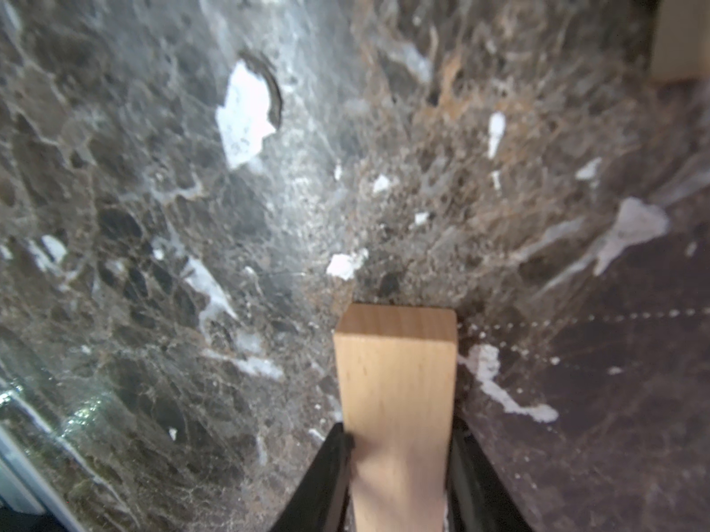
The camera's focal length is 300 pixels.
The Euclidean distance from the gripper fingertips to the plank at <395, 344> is 4.1 cm.
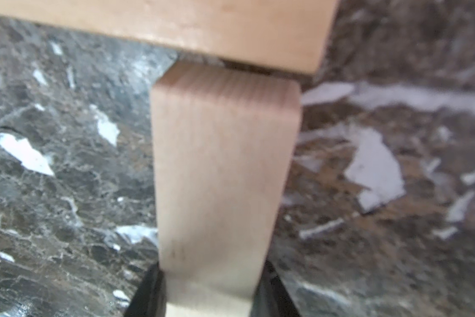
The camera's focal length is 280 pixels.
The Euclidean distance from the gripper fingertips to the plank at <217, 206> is 4.3 cm.
